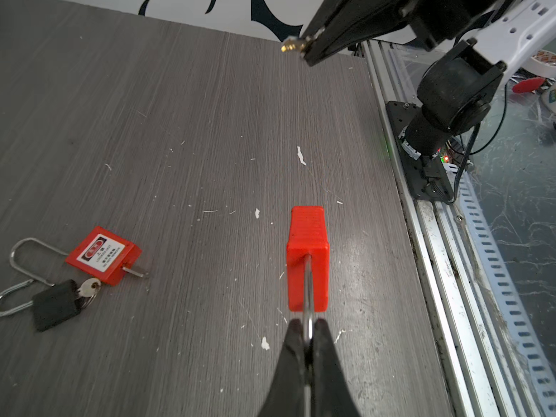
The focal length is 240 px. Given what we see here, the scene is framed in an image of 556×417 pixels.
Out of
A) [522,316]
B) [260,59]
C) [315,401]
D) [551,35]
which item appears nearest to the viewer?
[315,401]

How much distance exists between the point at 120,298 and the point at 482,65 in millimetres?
461

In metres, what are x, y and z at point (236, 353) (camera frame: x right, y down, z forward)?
(-0.038, 0.130, 0.244)

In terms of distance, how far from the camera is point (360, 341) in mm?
256

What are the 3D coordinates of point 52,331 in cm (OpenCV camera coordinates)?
(-19.8, 10.1, 24.5)

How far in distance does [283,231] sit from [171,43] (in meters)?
0.393

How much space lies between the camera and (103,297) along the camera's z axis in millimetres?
260

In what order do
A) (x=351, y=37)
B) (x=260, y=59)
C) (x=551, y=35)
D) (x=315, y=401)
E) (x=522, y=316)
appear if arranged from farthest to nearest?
(x=260, y=59), (x=522, y=316), (x=551, y=35), (x=351, y=37), (x=315, y=401)

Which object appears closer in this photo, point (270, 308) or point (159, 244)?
point (270, 308)

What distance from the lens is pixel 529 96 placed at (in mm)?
501

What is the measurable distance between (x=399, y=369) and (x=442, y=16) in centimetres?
29.6

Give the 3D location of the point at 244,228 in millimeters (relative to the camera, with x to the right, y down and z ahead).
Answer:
(-39, 22, 302)

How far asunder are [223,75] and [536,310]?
1.866 ft

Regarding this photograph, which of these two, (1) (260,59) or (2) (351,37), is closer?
(2) (351,37)

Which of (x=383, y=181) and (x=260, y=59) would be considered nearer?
(x=383, y=181)

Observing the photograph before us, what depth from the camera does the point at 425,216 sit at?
1.089 ft

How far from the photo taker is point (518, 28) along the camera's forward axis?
230mm

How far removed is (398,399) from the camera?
236 mm

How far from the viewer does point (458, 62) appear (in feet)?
0.861

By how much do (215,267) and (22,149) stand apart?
273mm

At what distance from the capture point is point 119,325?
250 millimetres

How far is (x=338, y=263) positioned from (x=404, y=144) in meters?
0.223

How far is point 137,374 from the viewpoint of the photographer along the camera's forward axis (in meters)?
0.234
